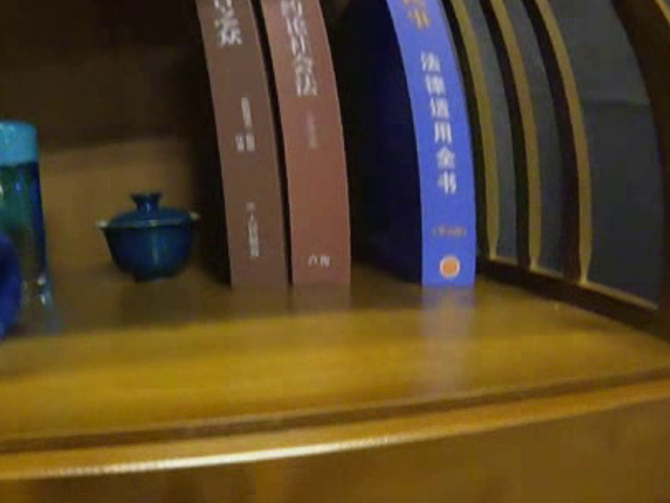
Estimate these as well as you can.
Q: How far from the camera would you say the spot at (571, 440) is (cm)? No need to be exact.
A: Around 16 centimetres.
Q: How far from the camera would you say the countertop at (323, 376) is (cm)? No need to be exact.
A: Around 18 centimetres.
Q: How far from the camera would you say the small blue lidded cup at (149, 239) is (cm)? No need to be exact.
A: Around 35 centimetres.
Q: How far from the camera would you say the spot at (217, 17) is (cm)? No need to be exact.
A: Around 32 centimetres.
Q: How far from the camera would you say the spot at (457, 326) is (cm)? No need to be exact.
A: Around 25 centimetres.
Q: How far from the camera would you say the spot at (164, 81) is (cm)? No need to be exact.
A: Around 46 centimetres.
